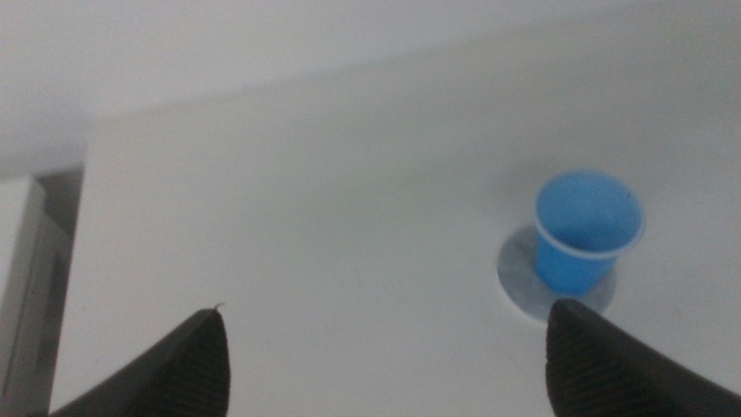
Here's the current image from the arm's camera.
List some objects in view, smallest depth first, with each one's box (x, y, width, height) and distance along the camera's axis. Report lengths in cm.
blue plastic cup: [535, 170, 110, 125], 38.5 cm
gray round coaster: [497, 225, 119, 96], 42.1 cm

